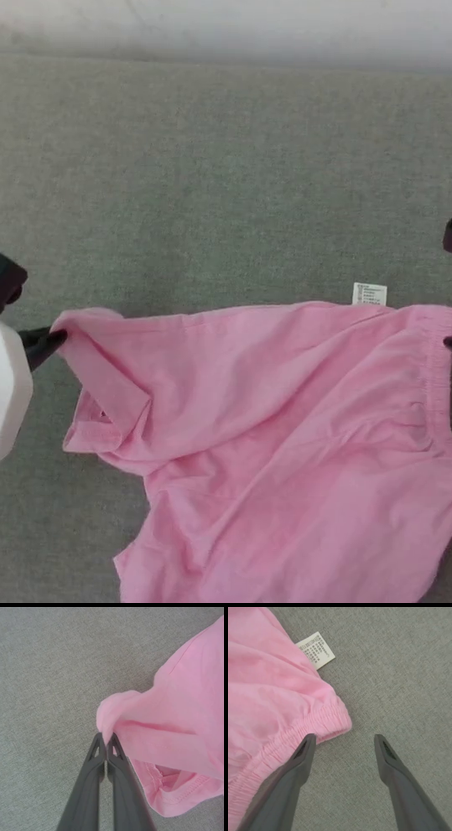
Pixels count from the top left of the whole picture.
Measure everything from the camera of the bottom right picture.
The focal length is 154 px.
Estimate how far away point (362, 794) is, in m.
0.145
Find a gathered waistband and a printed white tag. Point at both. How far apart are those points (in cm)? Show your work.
Gathered waistband: at (330, 720), depth ≈ 11.6 cm
Printed white tag: at (316, 651), depth ≈ 13.2 cm
Difference in the image plane ≈ 6.1 cm
Depth difference = 13.2 - 11.6 = 1.6 cm
Straight-line distance = √(difference in the image plane² + depth difference²) = √(6.1² + 1.6²) = 6.3 cm
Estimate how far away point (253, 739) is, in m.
0.113
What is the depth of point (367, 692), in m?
0.141
